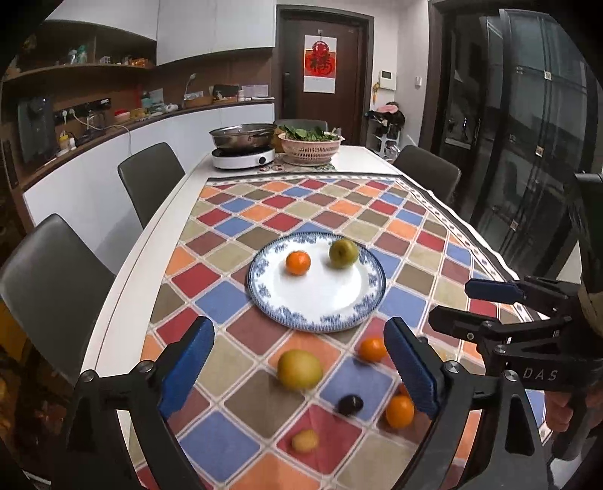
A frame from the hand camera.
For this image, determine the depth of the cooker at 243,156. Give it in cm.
73.4 cm from the camera.
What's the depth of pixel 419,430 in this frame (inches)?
Maybe 7.1 in.
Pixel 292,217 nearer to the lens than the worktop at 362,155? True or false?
True.
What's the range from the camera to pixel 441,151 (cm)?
Looks like 160.8 cm.
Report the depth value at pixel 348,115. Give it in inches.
Close to 83.3 in.
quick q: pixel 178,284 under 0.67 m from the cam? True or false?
True.
